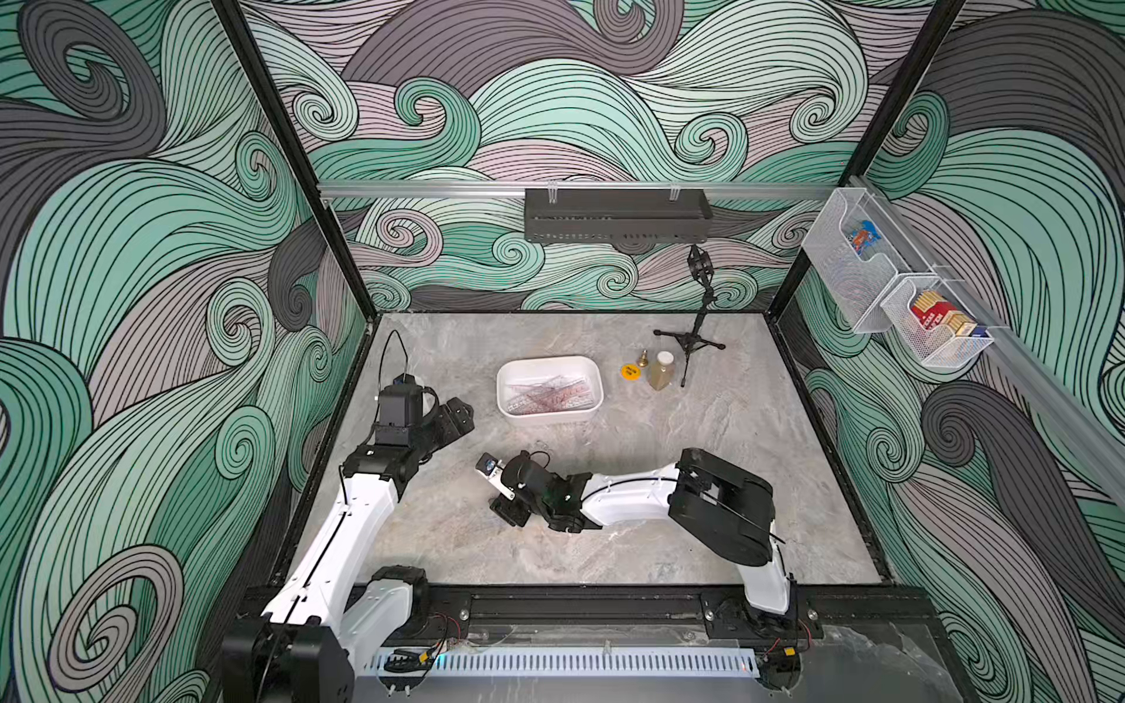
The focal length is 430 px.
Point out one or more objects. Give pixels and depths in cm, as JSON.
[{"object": "pink straight ruler", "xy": [577, 395], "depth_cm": 104.4}, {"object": "clear jar with liquid", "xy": [662, 369], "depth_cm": 100.5}, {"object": "yellow round lid", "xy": [629, 371], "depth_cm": 110.0}]
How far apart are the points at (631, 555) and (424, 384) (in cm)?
62.3
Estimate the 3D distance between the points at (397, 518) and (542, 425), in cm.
36.1
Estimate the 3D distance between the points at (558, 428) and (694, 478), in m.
0.48
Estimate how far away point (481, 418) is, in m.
1.02
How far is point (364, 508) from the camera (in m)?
0.51
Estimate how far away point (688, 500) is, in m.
0.49
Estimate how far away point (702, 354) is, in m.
1.14
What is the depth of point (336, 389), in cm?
109.7
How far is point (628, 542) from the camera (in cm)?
83.4
